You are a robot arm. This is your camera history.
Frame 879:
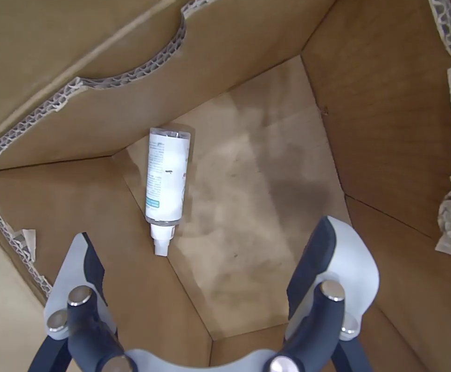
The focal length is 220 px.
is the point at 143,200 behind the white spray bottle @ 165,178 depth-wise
Yep
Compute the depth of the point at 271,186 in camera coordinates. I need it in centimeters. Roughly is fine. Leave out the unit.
25
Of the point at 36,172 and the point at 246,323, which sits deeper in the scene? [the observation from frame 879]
point at 246,323
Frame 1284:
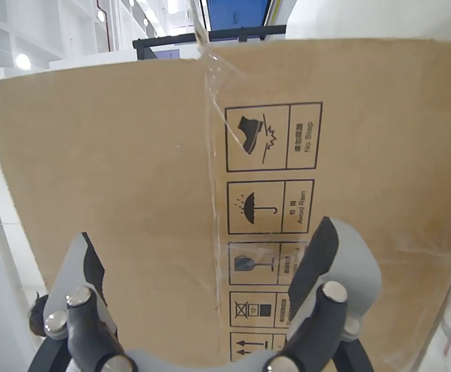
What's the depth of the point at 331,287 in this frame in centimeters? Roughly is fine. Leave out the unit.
7
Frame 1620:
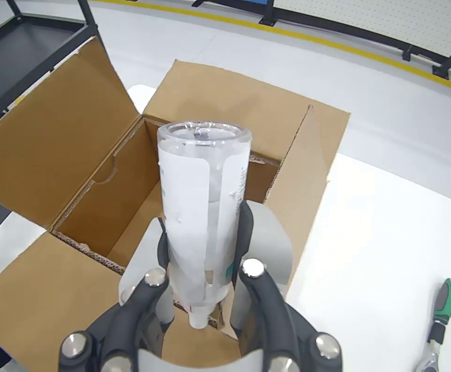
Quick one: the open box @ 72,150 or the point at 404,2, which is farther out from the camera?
point at 404,2
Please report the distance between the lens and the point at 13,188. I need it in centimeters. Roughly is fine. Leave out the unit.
24
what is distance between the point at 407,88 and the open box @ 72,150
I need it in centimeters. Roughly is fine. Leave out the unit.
228
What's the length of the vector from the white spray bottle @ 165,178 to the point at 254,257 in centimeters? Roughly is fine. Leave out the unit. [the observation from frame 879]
14
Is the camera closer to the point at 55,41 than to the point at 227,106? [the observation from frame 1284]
Nope
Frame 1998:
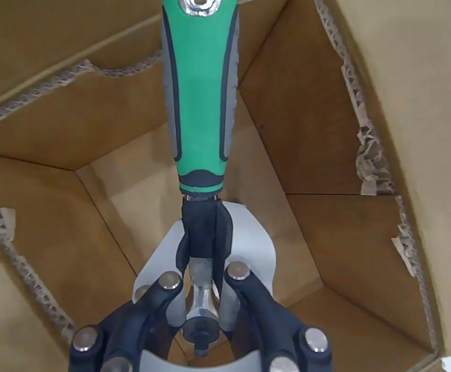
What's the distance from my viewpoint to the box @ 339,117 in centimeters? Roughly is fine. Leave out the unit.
16
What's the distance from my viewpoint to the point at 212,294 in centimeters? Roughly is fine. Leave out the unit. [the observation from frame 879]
29
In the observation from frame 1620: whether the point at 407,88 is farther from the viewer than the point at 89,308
Yep
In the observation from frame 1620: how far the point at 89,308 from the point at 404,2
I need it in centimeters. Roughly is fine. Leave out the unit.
249
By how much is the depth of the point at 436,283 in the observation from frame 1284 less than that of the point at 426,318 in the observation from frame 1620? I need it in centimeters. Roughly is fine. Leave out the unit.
23
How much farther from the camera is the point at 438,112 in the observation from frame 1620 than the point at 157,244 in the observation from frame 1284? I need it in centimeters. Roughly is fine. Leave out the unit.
152
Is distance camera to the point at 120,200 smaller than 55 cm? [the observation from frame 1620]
Yep
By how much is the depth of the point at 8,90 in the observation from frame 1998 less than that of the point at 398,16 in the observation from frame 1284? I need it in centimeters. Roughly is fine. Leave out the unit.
10
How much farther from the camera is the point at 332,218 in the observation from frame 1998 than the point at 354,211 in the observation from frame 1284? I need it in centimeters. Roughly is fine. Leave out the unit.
9
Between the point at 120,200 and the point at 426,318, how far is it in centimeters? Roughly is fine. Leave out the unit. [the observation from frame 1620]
58
